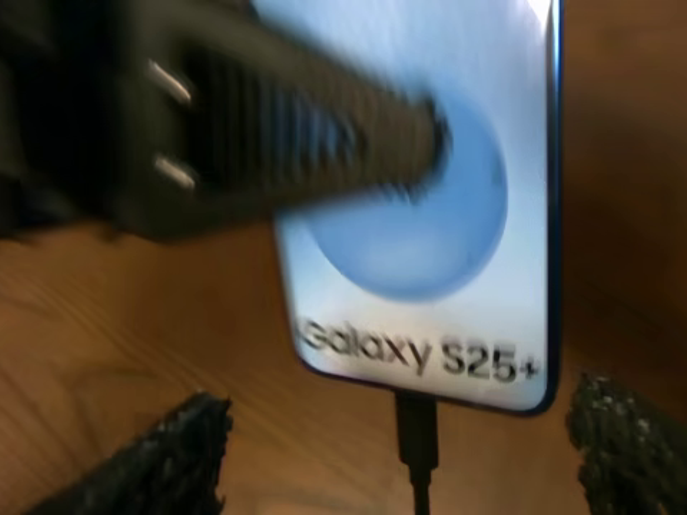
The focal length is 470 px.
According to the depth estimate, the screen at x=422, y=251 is 10.3 centimetres from the camera.
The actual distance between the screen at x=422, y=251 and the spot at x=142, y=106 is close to 6.6 centimetres.
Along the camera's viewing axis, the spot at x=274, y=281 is 38.8 centimetres out.
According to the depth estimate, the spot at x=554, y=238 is 9.0 centimetres from the camera.
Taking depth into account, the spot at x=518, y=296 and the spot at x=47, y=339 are 46.7 centimetres apart.
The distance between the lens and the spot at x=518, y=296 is 9.6 centimetres.
